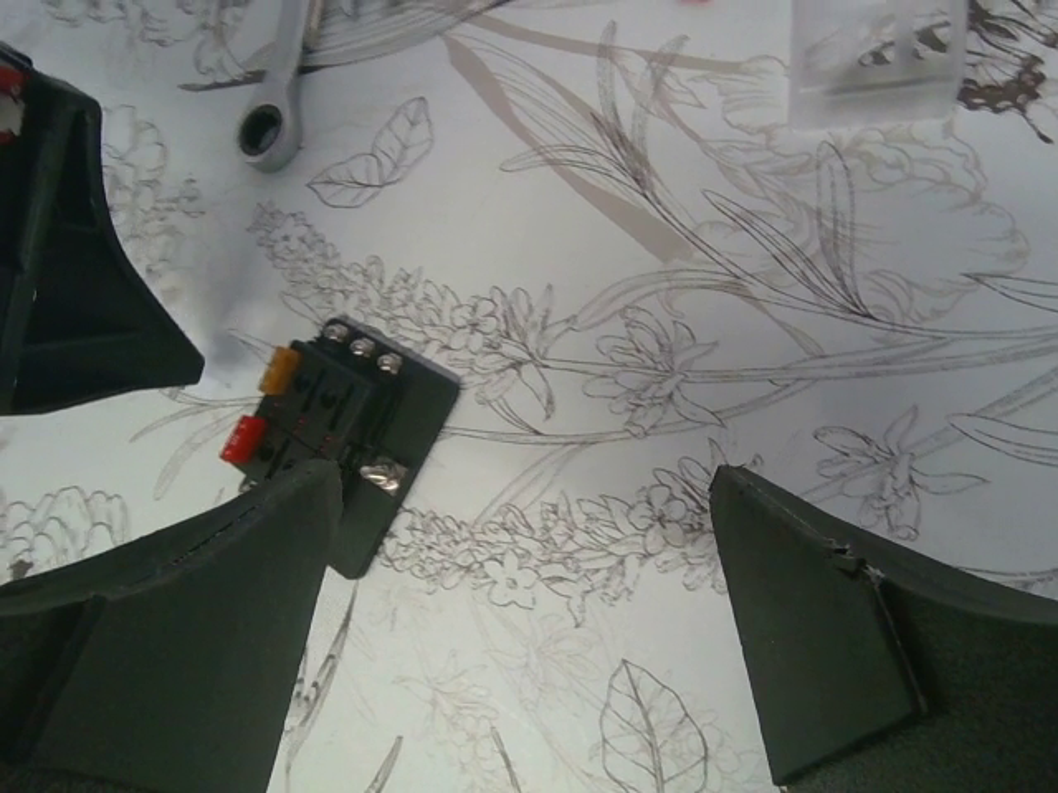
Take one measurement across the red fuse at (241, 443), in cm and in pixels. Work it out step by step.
True span: about 2.0 cm
Opposite edges: (231, 462), (257, 416)
Span in the image = sqrt((257 - 231)^2 + (462 - 416)^2) = 53 px
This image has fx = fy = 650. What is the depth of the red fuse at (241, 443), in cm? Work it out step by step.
Depth = focal length * true span / span in the image = 650 * 2.0 / 53 = 24.5 cm
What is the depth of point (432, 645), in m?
0.235
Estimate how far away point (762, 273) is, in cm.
21.8
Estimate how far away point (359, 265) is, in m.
0.278
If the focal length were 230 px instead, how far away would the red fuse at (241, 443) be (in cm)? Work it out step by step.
Depth = focal length * true span / span in the image = 230 * 2.0 / 53 = 8.7 cm
